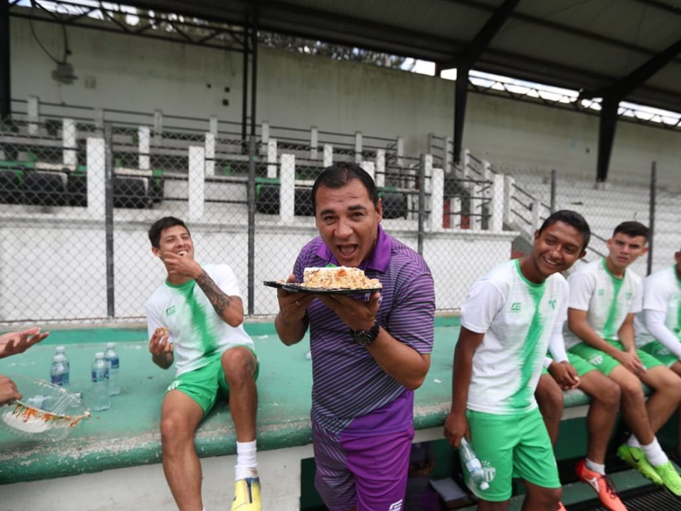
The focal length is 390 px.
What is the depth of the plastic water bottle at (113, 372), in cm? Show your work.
Endpoints: (110, 342), (116, 395)
True span ≈ 33.8 cm
Span in pixels = √((116 − 110)² + (395 − 342)²) = 53 px
Depth = focal length × true span / span in pixels = 390 × 33.8 / 53 = 248.7 cm
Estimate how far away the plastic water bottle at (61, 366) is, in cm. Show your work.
Endpoints: (60, 345), (60, 386)
True span ≈ 25.0 cm
Span in pixels = 386 − 345 = 41 px
Depth = focal length × true span / span in pixels = 390 × 25.0 / 41 = 237.8 cm
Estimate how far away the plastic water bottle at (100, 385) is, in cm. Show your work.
Endpoints: (99, 351), (99, 411)
True span ≈ 33.9 cm
Span in pixels = 411 − 351 = 60 px
Depth = focal length × true span / span in pixels = 390 × 33.9 / 60 = 220.3 cm
